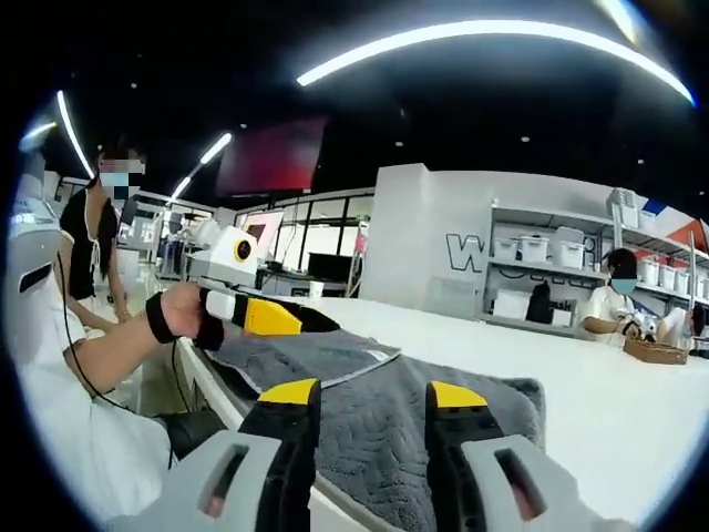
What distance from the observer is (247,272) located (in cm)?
25.6

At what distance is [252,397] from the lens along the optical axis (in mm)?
205

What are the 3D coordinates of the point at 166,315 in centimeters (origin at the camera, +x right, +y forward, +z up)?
(-23.4, 19.7, -4.4)

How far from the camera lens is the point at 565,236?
1.61 metres

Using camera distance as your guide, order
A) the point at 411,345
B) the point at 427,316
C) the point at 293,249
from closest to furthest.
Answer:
the point at 411,345 → the point at 427,316 → the point at 293,249

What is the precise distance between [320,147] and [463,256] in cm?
242.5

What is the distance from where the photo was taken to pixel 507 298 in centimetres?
209.1

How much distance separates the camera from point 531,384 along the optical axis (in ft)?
0.91

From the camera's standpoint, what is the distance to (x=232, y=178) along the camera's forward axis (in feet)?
2.95

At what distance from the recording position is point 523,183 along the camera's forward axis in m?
2.36

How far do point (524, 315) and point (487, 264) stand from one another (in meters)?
0.69

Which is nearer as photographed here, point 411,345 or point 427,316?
point 411,345

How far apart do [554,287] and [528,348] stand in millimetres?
2254

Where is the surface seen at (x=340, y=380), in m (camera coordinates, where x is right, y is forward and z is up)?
(-0.035, 0.293, -0.139)

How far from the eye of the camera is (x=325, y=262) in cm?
396.7

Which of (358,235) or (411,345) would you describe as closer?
(411,345)

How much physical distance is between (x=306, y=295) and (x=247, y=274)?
252.5 cm
